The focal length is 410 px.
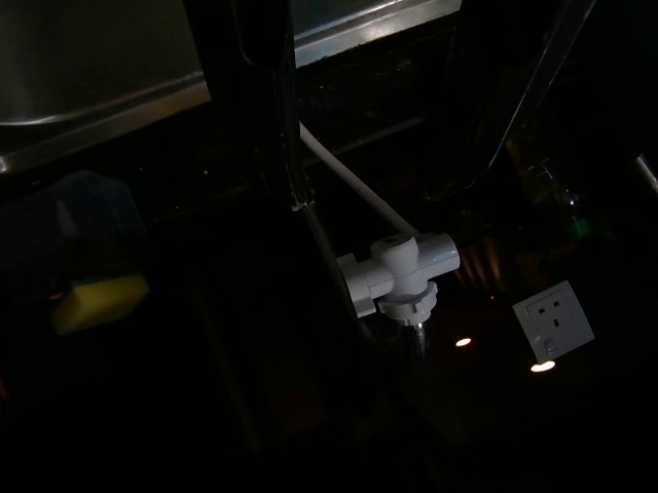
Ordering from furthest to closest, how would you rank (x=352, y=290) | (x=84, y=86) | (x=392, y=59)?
(x=392, y=59), (x=84, y=86), (x=352, y=290)

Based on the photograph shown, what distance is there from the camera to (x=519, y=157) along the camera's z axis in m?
0.473

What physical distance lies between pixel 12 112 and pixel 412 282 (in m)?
0.358

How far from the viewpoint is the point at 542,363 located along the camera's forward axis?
0.468 metres

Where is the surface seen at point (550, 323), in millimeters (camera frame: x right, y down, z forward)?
(258, 81, 472)

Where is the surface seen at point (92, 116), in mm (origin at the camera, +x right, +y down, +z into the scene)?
(-218, -126, 370)

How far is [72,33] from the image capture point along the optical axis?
1.174 ft

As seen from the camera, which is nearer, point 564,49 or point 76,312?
point 564,49

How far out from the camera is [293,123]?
0.078 metres

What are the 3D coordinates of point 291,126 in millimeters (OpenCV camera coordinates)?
(-7, -24, 78)

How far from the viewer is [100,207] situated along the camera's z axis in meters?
0.397

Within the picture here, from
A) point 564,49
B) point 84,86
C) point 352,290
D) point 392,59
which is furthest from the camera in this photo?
point 392,59

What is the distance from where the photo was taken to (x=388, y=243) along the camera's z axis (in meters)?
0.286

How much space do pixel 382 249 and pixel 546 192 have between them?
11.66 inches

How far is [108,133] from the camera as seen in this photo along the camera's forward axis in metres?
0.383

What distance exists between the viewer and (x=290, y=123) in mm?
77

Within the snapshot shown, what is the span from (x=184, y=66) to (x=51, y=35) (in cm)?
11.2

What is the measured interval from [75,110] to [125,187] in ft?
0.318

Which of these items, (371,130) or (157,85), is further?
(371,130)

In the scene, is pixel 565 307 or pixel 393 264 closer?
pixel 393 264

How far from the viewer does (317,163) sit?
1.579 ft

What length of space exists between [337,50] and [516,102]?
0.380 m

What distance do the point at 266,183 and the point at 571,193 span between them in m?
0.475
